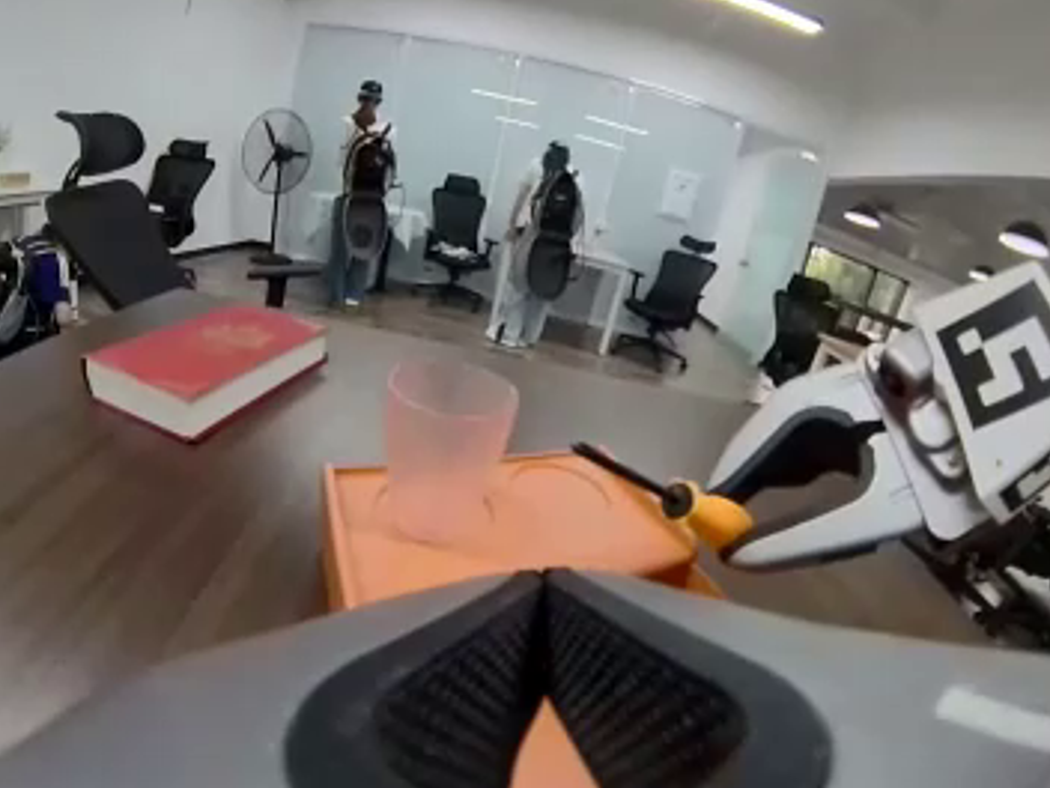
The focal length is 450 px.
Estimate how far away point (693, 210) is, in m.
4.092
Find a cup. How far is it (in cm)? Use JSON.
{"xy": [454, 458], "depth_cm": 23.5}
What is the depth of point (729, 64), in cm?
364.9
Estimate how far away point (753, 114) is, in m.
3.801
